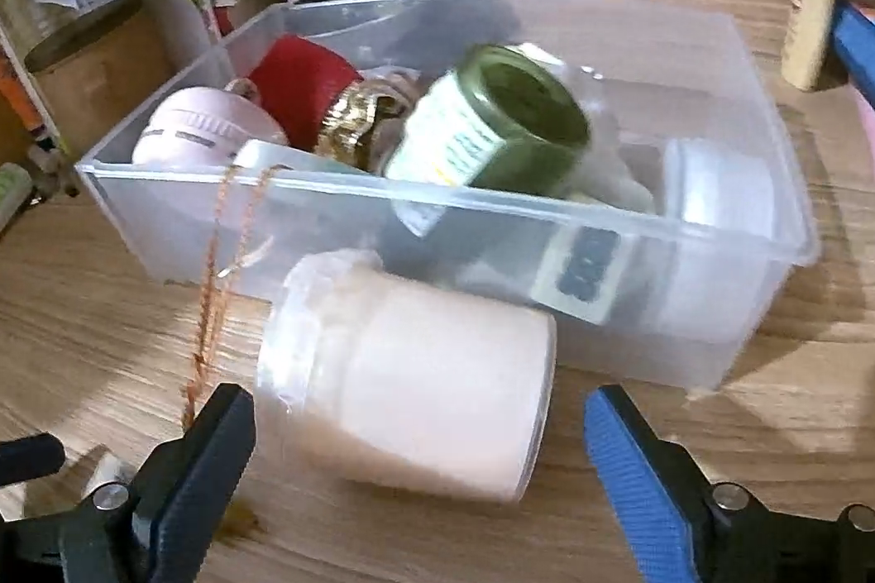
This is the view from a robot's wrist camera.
To keep a napkin apart from the cream tube at pixel (810, 15), which side of the photo, left or right, should it be placed on?
Left
If the wrist rolled 180 degrees so the camera is upside down, would the cream tube at pixel (810, 15) show up to the right or left of the green-lidded jar at pixel (499, 126)?
Left
If this photo were flipped upside down, would the white jar at pixel (417, 383) appear below the cream tube at pixel (810, 15)?
No
If an ultrasonic sensor beside the lens pinged both, which echo would return first: the cream tube at pixel (810, 15) or the green-lidded jar at pixel (499, 126)?
The green-lidded jar
Would the white jar at pixel (417, 383) need a longer hook than the cream tube at pixel (810, 15) to pull it in to the camera?
No
